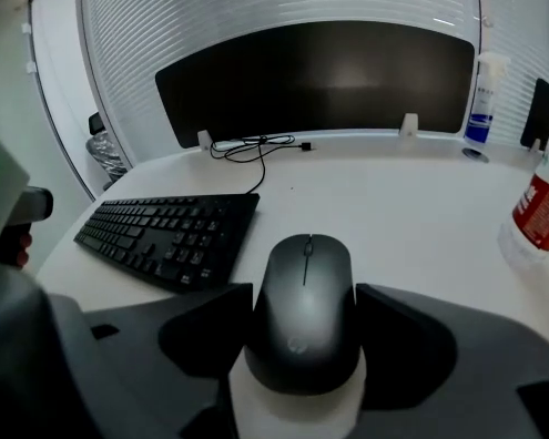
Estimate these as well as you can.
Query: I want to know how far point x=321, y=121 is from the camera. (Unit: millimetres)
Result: Roughly 337 millimetres
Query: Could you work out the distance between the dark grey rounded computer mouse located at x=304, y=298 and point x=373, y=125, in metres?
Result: Roughly 0.402 metres
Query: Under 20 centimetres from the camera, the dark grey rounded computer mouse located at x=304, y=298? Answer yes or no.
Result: Yes
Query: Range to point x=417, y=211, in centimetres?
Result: Roughly 15.2 centimetres
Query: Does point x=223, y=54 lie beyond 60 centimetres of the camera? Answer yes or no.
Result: No
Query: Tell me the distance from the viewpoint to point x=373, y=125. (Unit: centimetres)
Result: Roughly 31.0 centimetres
